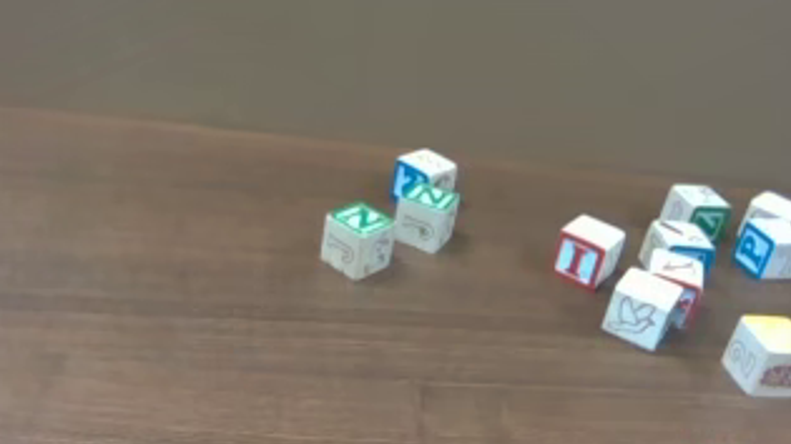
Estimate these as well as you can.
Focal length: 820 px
From the camera's view, relative to the green-lettered cube at (357, 237), the pale wooden cube at (769, 354) is on the right.
Sliding the green-lettered cube at (357, 237) over to the pale wooden cube at (769, 354) would move it in the image in this vertical direction: down.
